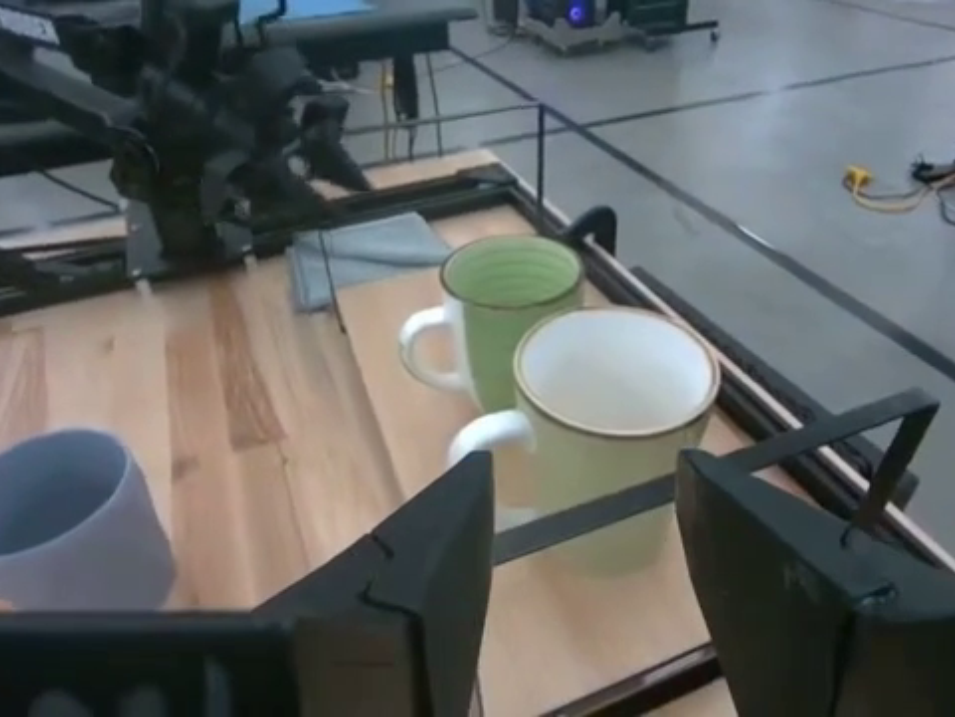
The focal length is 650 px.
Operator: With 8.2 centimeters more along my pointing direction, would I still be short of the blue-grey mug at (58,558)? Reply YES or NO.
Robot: YES.
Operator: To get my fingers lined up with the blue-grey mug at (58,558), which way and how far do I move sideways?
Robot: Left 238 millimeters.
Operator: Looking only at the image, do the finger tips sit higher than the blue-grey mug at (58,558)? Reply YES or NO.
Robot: YES.
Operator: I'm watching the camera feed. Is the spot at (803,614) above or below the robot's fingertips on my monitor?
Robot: Below.
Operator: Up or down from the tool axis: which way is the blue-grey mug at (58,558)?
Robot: Down.
